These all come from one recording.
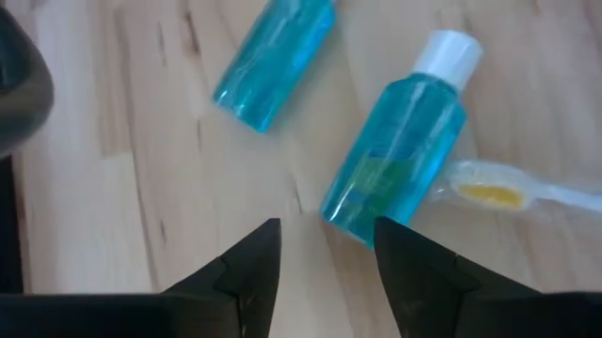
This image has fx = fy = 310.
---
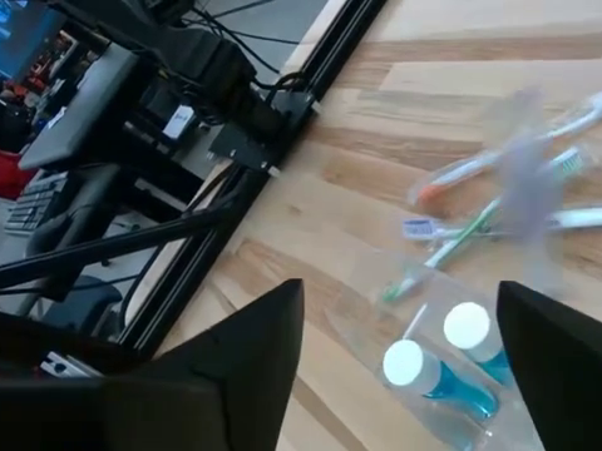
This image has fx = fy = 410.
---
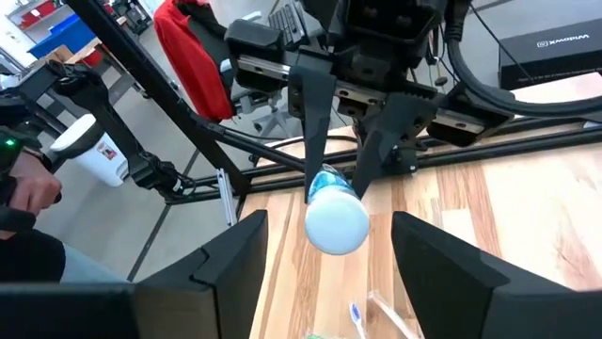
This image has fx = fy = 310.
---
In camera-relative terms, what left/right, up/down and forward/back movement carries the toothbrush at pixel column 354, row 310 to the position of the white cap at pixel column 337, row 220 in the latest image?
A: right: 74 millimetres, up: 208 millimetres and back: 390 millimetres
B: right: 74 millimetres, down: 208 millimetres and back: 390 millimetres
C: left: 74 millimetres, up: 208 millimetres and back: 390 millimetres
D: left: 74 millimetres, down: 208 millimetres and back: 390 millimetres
C
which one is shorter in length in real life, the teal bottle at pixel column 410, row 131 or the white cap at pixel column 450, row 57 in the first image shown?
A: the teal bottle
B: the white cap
B
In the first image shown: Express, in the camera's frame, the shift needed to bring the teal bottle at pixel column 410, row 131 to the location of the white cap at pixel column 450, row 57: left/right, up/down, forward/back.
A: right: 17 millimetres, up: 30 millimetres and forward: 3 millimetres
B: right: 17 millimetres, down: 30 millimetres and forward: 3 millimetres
A
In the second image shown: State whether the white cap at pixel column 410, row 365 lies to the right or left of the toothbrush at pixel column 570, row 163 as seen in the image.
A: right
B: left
B
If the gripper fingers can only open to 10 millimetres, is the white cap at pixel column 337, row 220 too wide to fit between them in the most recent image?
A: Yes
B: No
A
